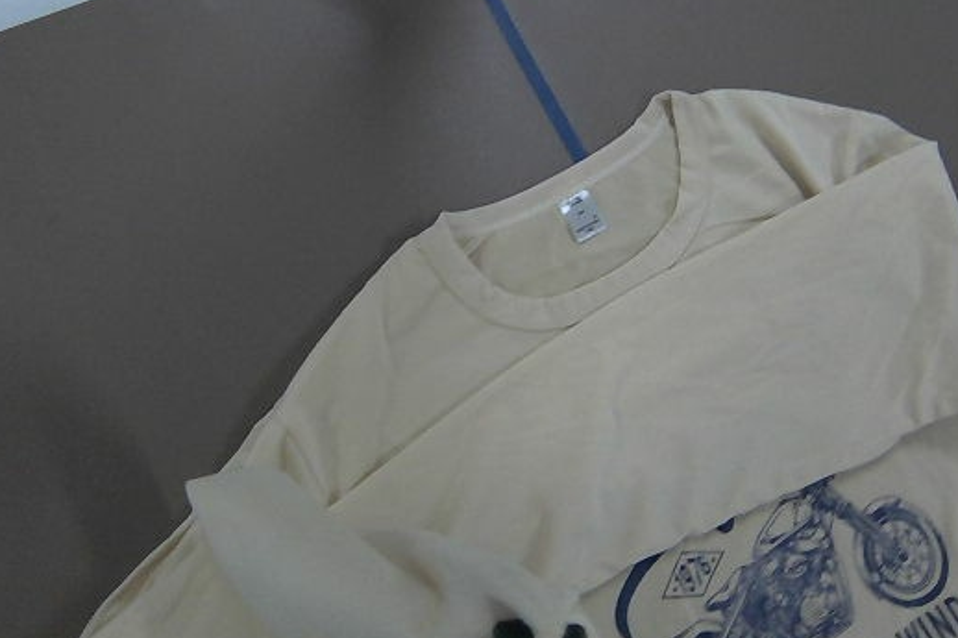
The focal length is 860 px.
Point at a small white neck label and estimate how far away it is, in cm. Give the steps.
Pixel: (579, 208)
Edges: (572, 196), (593, 238)
Size in pixels = sqrt((593 - 572)**2 + (238 - 196)**2) = 47 px
True size ~ 2.7 cm
Distance from the camera = focal length * true size / size in pixels = 860 * 2.7 / 47 = 49.4 cm
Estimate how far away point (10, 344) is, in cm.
42.9
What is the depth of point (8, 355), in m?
0.427
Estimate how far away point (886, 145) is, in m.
0.540
